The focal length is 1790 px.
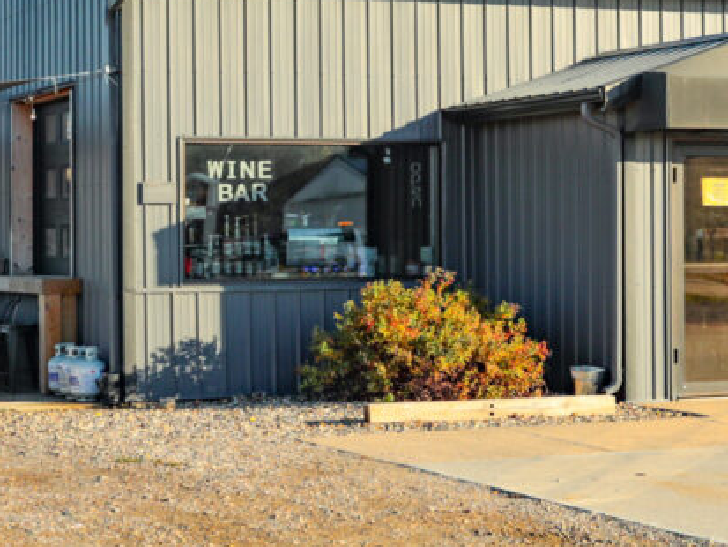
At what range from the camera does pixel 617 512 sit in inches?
351

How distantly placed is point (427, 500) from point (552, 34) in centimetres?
656

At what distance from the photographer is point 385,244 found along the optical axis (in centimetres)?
1454

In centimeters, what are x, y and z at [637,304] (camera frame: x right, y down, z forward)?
(202, 23, 1334)

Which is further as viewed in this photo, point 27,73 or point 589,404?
point 27,73

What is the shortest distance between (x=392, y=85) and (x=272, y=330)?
86.9 inches

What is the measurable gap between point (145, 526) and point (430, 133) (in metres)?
6.60

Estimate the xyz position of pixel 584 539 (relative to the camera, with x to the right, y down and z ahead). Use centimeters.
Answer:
(100, 121, 827)

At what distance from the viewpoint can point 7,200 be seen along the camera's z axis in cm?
1633

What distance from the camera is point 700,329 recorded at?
1366 cm

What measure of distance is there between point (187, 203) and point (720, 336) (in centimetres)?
420

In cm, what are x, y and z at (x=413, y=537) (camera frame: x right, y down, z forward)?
(23, 121, 832)

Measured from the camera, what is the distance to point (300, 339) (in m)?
14.2

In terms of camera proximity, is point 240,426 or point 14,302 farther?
point 14,302

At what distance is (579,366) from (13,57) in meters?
6.07

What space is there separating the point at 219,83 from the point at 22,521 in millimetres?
5753

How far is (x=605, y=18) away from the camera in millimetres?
15105

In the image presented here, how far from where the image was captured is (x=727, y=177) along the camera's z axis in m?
13.6

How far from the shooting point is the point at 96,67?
14.0m

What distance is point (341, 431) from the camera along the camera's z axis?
12181 millimetres

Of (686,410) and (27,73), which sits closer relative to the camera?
(686,410)
